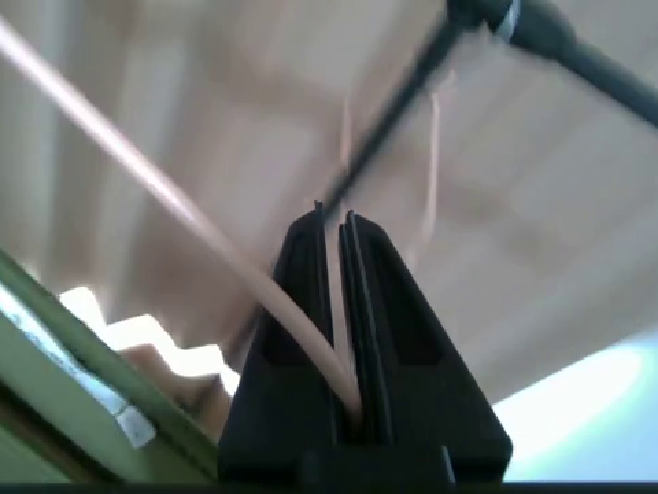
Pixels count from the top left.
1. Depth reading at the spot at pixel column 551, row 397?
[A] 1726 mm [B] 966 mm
[B]
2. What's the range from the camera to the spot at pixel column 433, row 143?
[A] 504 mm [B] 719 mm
[B]
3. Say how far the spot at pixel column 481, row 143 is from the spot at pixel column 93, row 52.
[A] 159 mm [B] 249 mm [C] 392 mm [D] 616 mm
[D]
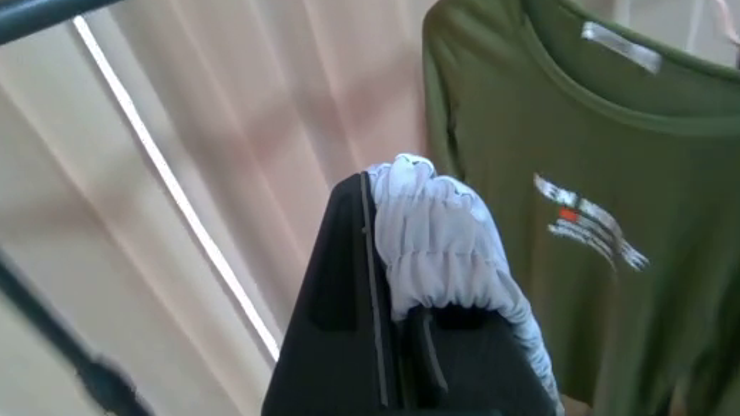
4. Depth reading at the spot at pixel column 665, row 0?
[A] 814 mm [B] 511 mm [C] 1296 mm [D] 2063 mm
[A]
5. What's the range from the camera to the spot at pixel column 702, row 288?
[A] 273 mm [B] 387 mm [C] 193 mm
[B]
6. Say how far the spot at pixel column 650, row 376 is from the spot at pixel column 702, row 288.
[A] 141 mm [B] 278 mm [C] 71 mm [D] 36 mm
[A]
